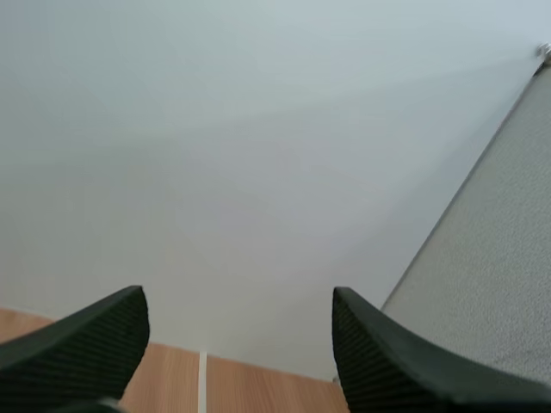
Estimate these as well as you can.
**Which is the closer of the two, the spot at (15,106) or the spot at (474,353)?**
Looks like the spot at (15,106).

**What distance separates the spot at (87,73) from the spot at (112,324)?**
Looks like 36.2 centimetres.

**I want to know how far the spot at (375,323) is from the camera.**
8.5 centimetres from the camera.

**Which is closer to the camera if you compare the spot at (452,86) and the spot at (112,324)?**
The closer one is the spot at (112,324).

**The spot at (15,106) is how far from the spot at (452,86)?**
About 53.2 centimetres.

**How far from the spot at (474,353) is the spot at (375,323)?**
Roughly 43.8 centimetres in a straight line.

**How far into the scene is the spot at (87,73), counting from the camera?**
Maybe 36.0 centimetres.

